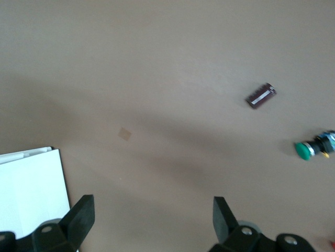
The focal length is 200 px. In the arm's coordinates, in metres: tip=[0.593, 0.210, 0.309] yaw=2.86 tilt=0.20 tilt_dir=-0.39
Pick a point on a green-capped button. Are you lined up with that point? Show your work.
Green-capped button: at (310, 149)
Going straight down, the gripper lands at: (189, 139)
Error right in the image ≈ 0.243 m
Error up in the image ≈ -0.011 m
Image right, in the arm's axes = (cos(yaw), sin(yaw)) = (cos(2.86), sin(2.86)) = (-0.961, 0.278)
Image up, in the arm's axes = (-sin(yaw), cos(yaw)) = (-0.278, -0.961)
Move = error right × image right + error up × image up = 0.243 × (-0.961, 0.278) + (-0.011) × (-0.278, -0.961) = (-0.230, 0.078) m
New position = tip + move = (0.593, 0.210) + (-0.230, 0.078) = (0.363, 0.288) m
Length of the move = √((-0.230)² + 0.078²) = 0.243 m
Lined up (within 0.02 m)? 0.243 ≥ 0.02, so no
